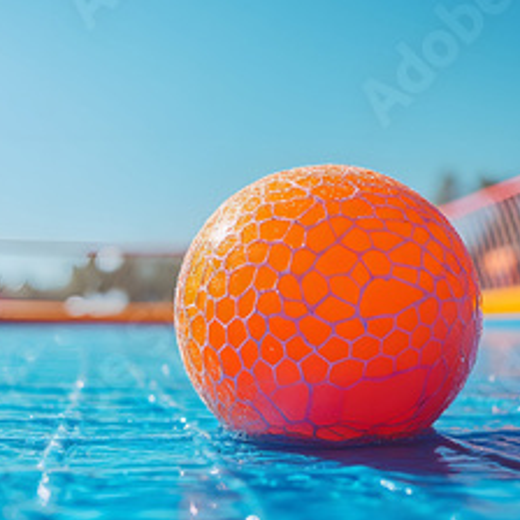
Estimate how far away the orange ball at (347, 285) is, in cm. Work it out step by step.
Opposite edges: (174, 303), (480, 303)
Real span ≈ 6.8 cm
Span in pixels = 480 - 174 = 306 px
Focal length ≈ 1180 px
Distance from the camera = focal length * real span / span in pixels = 1180 * 6.8 / 306 = 26.2 cm
